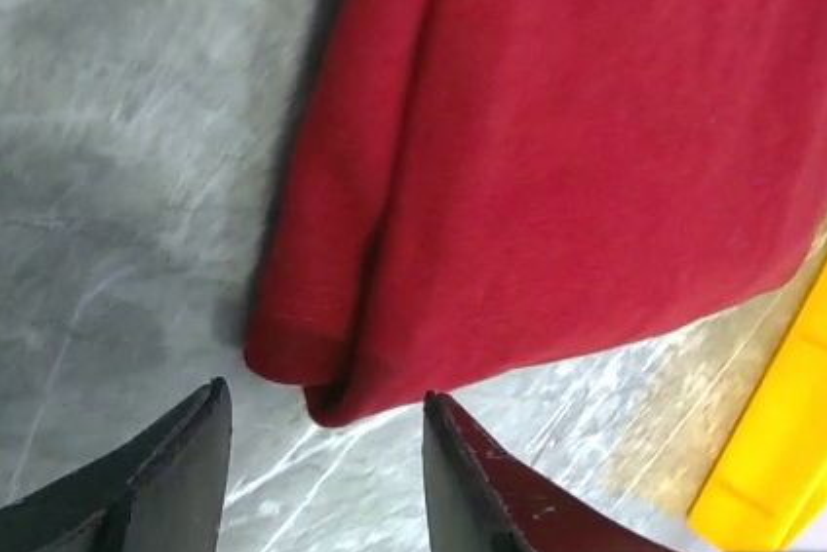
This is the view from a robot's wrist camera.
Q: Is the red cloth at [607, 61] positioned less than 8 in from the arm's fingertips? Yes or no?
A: yes
